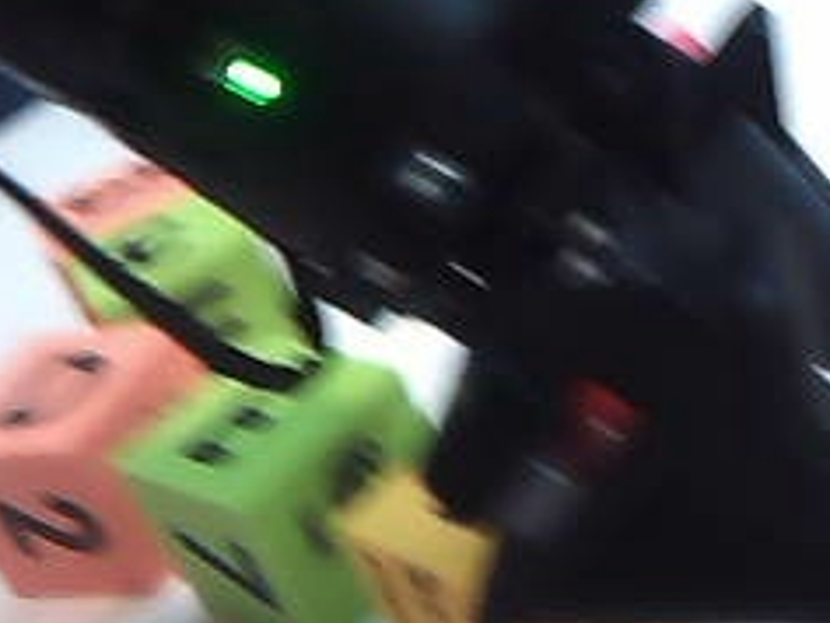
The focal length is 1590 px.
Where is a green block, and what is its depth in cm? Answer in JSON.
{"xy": [246, 477], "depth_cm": 34.7}
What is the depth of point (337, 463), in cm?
35.6
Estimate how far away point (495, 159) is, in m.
0.214
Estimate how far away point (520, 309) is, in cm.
17.9
